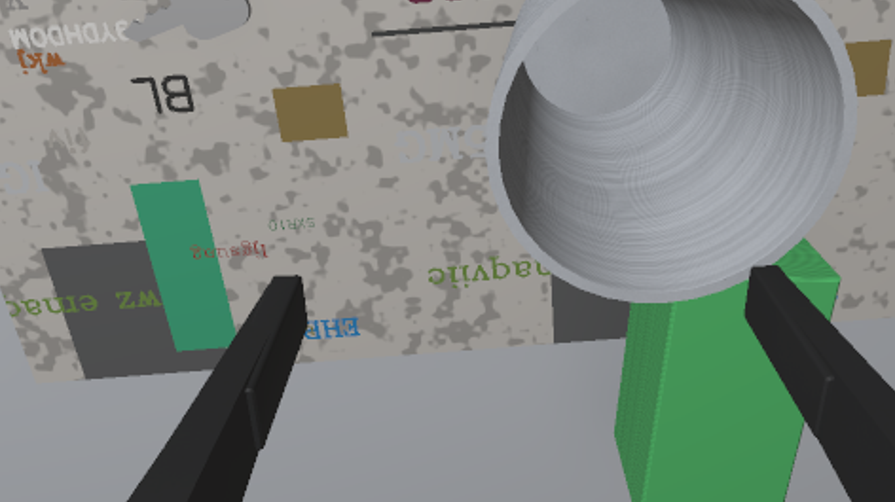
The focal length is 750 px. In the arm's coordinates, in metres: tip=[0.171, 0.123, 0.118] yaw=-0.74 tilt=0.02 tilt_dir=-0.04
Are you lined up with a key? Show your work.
Key: at (198, 4)
Spot straight below the gripper: (503, 137)
Error right in the image ~ -0.107 m
Error up in the image ~ 0.052 m
Image right, in the arm's axes = (cos(yaw), sin(yaw)) = (cos(-0.74), sin(-0.74)) = (0.738, -0.674)
Image up, in the arm's axes = (-sin(yaw), cos(yaw)) = (0.674, 0.738)
Move = error right * image right + error up * image up = -0.107 * (0.738, -0.674) + 0.052 * (0.674, 0.738) = (-0.044, 0.110) m
New position = tip + move = (0.171, 0.123) + (-0.044, 0.110) = (0.127, 0.233) m
Length of the move = sqrt((-0.044)**2 + 0.110**2) = 0.118 m
Lined up (within 0.02 m)? 0.118 >= 0.02, so no
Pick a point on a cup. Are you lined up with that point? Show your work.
Cup: at (668, 122)
Spot straight below the gripper: (503, 137)
Error right in the image ~ 0.054 m
Error up in the image ~ 0.015 m
Image right, in the arm's axes = (cos(yaw), sin(yaw)) = (cos(-0.74), sin(-0.74)) = (0.738, -0.674)
Image up, in the arm's axes = (-sin(yaw), cos(yaw)) = (0.674, 0.738)
Move = error right * image right + error up * image up = 0.054 * (0.738, -0.674) + 0.015 * (0.674, 0.738) = (0.050, -0.025) m
New position = tip + move = (0.171, 0.123) + (0.050, -0.025) = (0.221, 0.098) m
Length of the move = sqrt(0.050**2 + (-0.025)**2) = 0.056 m
Lined up (within 0.02 m)? 0.056 >= 0.02, so no
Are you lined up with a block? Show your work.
Block: at (712, 406)
Spot straight below the gripper: (503, 137)
Error right in the image ~ 0.073 m
Error up in the image ~ -0.085 m
Image right, in the arm's axes = (cos(yaw), sin(yaw)) = (cos(-0.74), sin(-0.74)) = (0.738, -0.674)
Image up, in the arm's axes = (-sin(yaw), cos(yaw)) = (0.674, 0.738)
Move = error right * image right + error up * image up = 0.073 * (0.738, -0.674) + (-0.085) * (0.674, 0.738) = (-0.003, -0.112) m
New position = tip + move = (0.171, 0.123) + (-0.003, -0.112) = (0.168, 0.011) m
Length of the move = sqrt((-0.003)**2 + (-0.112)**2) = 0.112 m
Lined up (within 0.02 m)? 0.112 >= 0.02, so no
